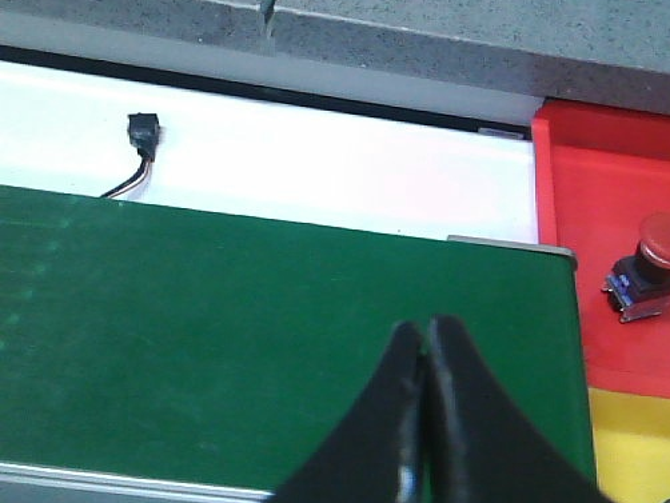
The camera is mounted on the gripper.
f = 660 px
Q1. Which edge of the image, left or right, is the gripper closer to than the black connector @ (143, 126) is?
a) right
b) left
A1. a

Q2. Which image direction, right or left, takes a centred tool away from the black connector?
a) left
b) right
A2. b

